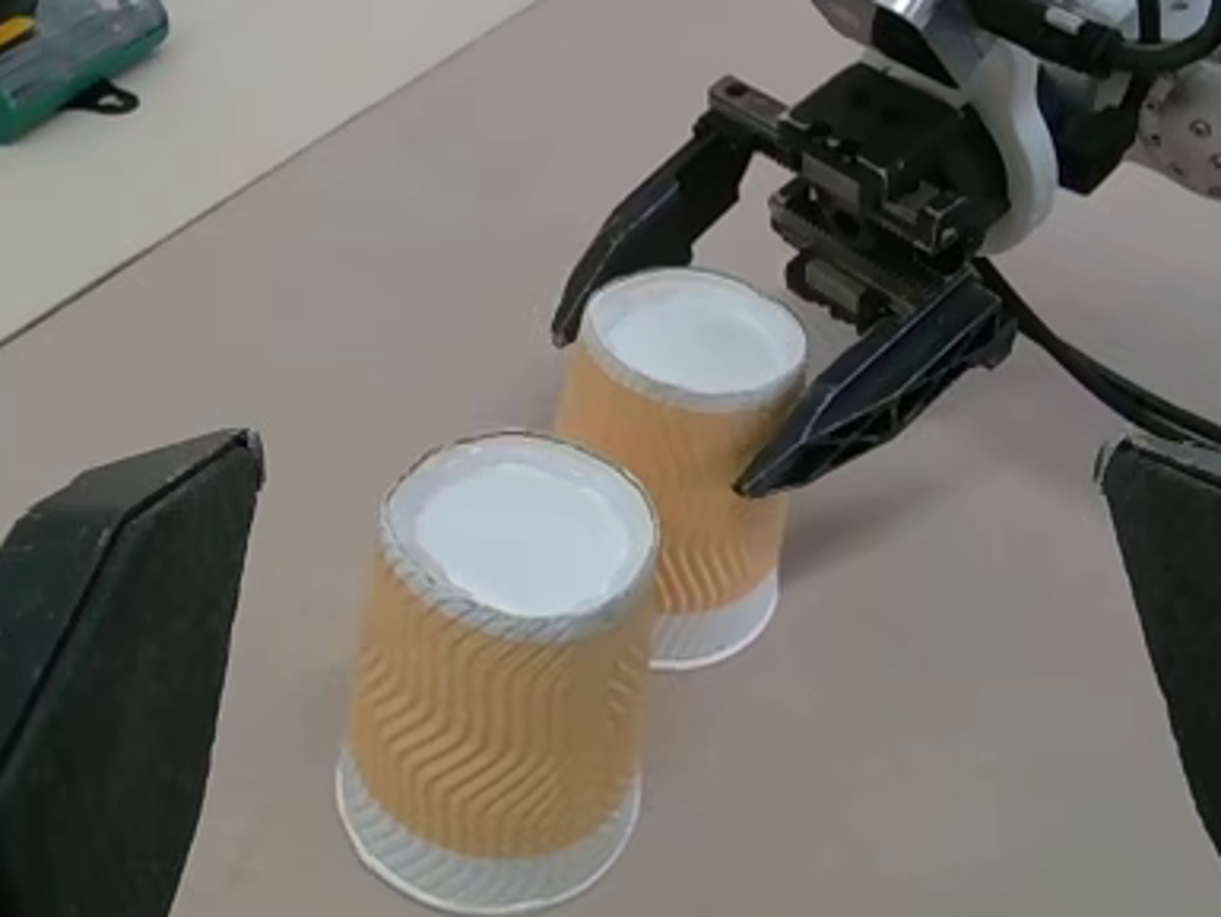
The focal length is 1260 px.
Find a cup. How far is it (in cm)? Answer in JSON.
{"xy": [486, 782], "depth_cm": 23.8}
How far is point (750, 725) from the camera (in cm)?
30.3
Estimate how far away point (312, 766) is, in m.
0.282
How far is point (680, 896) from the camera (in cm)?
26.7
